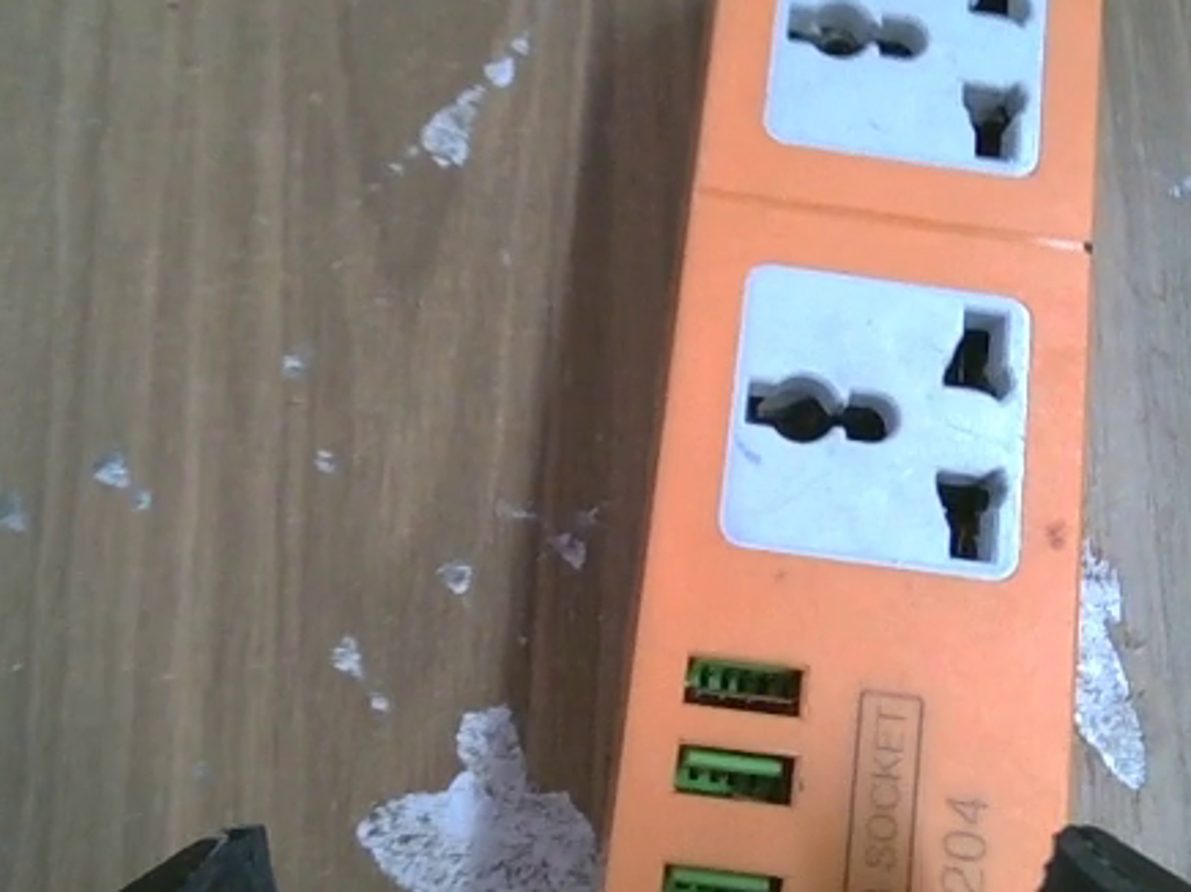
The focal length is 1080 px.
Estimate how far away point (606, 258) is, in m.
0.16
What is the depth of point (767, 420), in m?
0.12
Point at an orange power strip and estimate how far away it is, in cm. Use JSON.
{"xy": [844, 778], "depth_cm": 11.4}
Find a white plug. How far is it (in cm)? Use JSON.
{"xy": [910, 34], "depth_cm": 13.4}
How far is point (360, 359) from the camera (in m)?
0.15
